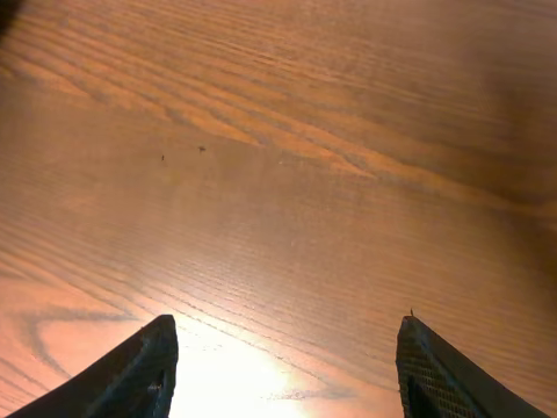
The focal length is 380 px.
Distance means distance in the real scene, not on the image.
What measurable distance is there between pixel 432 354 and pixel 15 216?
408 mm

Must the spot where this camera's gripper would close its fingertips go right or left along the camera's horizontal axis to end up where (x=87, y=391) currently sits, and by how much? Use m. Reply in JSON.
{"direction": "left", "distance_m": 0.032}

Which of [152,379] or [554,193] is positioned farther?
[554,193]

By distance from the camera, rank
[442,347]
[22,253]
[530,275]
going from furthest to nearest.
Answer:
[22,253]
[530,275]
[442,347]

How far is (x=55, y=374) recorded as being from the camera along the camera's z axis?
1.114 ft

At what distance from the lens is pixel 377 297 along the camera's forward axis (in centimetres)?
31.7

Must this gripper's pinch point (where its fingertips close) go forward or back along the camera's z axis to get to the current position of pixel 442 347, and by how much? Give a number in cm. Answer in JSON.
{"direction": "back", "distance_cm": 1.8}

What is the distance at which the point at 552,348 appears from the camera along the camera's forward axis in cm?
29.5

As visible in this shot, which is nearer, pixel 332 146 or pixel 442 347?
pixel 442 347

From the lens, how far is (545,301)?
30.0 centimetres

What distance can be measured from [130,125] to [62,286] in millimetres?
162

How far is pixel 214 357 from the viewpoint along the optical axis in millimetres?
325

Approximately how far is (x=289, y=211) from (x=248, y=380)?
148 mm

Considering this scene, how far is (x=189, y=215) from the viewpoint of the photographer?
1.136 ft

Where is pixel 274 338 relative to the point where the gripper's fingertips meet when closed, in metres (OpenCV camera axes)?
(-0.005, 0.076, 0.227)

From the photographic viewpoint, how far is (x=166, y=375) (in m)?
0.089

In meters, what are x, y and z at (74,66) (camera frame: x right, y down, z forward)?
(-0.206, -0.144, 0.383)

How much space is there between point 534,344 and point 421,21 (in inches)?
11.74

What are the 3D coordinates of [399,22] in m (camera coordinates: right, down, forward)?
(0.115, -0.176, 0.349)

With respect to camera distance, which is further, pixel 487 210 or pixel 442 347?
pixel 487 210

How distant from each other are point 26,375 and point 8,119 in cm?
24.8

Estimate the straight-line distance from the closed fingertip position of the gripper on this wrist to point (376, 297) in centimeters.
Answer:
24.0

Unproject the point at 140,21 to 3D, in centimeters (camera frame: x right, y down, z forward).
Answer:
(-13.9, -19.0, 38.1)

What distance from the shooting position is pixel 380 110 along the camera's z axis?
340mm

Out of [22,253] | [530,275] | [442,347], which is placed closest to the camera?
[442,347]

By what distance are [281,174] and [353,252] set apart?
3.70 inches

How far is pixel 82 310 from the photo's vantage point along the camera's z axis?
0.345 meters
